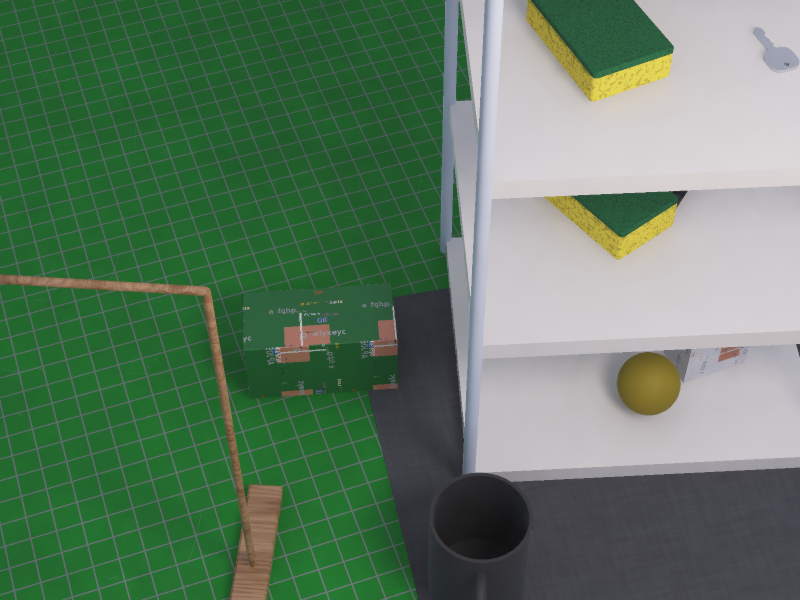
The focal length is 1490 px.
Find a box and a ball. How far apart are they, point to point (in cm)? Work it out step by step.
Box: at (320, 340), depth ≈ 133.1 cm
Ball: at (648, 383), depth ≈ 130.7 cm
Difference across the image ≈ 29.2 cm
Depth difference = 133.1 - 130.7 = 2.4 cm
Total distance = √(difference across the image² + depth difference²) = √(29.2² + 2.4²) = 29.3 cm
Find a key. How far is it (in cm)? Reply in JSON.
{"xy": [776, 55], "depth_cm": 109.4}
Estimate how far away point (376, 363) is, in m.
1.36
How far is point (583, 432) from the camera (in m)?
1.34
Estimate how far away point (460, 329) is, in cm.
141.1
